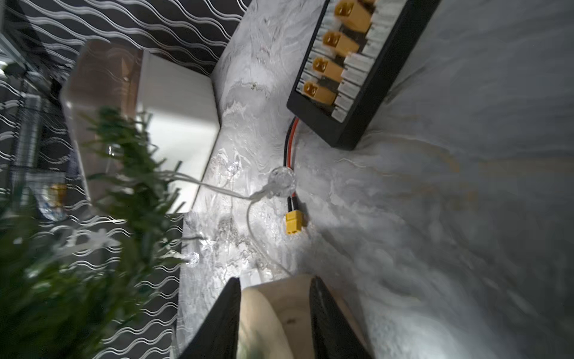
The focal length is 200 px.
The yellow plug lies roughly three inches from the fingertips.
In this image, the depth of the black connector board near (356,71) is roughly five inches.
Pointing the fingers straight at the black connector board calls for a shift of two inches to the right and three inches up.
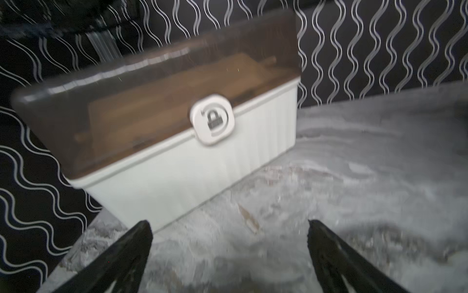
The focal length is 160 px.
The brown-lidded white storage box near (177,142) lies roughly five inches from the fingertips.
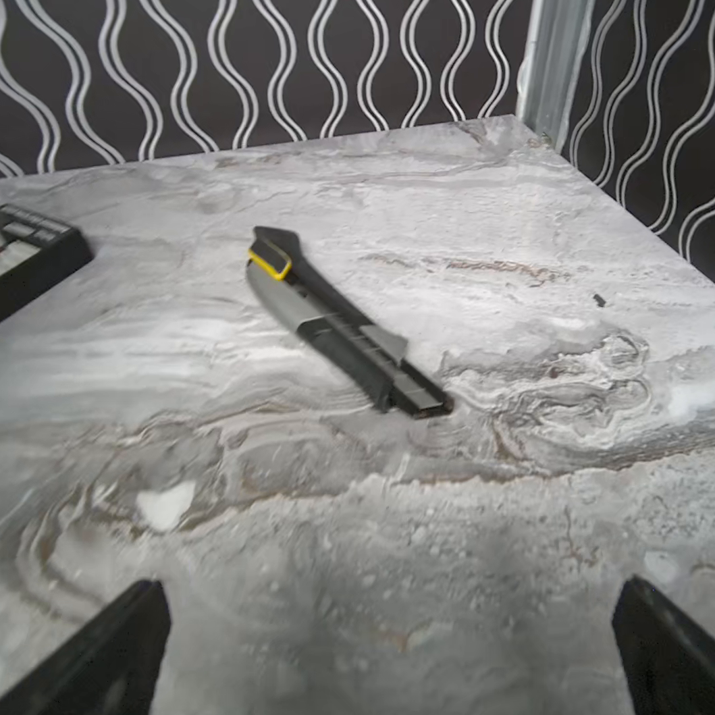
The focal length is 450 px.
The utility knife lies roughly five inches from the fingertips.
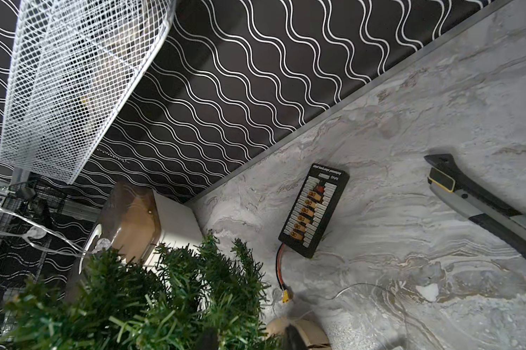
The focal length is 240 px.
The utility knife lies roughly twelve inches from the fingertips.
